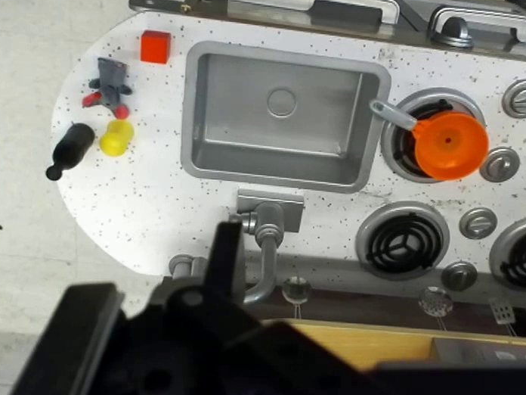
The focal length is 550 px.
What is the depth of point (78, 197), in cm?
78.8
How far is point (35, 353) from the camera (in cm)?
9.5
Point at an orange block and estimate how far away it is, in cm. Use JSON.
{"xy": [156, 46], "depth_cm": 64.7}
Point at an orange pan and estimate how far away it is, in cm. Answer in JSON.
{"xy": [450, 146], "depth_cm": 69.7}
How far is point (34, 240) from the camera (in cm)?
147.4
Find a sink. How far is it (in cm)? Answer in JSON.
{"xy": [193, 109], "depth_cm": 71.1}
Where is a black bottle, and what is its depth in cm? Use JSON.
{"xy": [72, 147], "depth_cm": 69.7}
